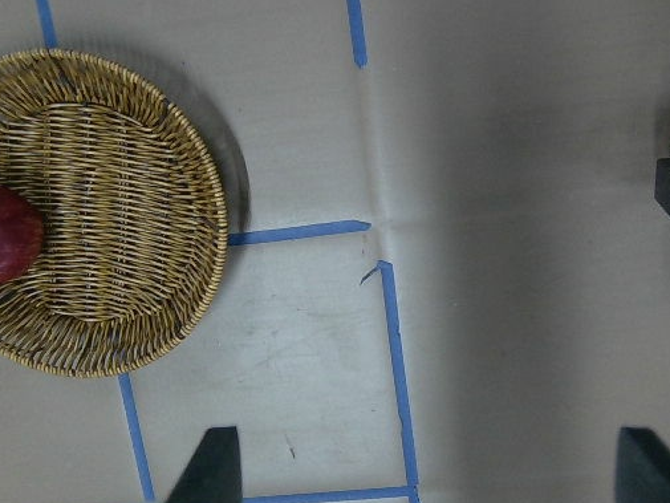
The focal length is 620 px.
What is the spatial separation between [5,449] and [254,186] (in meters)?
0.34

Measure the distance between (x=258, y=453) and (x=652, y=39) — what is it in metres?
0.46

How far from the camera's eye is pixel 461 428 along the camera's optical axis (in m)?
0.52

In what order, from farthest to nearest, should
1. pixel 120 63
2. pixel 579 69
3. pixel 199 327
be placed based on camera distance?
pixel 199 327 > pixel 120 63 > pixel 579 69

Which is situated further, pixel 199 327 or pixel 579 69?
pixel 199 327

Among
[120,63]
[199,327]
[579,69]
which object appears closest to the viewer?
[579,69]

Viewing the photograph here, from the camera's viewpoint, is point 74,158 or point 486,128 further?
point 74,158

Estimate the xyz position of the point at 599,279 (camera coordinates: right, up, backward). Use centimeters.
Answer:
(20.8, -2.2, -47.7)

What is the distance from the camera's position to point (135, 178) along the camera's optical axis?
49.4cm

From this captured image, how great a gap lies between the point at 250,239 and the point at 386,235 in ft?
0.36

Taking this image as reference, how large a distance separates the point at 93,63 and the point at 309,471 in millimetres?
371

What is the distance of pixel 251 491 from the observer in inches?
21.90

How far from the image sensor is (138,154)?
19.32 inches

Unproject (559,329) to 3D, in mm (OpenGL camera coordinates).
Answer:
(180, -63, -490)

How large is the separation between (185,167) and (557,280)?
0.30 meters

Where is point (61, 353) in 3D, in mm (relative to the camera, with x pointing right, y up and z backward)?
(-221, -83, -517)

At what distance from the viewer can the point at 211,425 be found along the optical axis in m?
0.55

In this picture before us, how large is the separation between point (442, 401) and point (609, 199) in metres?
0.21

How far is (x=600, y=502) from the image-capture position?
1.717 feet

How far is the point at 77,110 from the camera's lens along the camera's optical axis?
1.598ft

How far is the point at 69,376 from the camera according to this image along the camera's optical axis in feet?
1.65

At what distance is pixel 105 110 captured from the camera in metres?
0.48

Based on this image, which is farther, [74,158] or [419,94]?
[74,158]
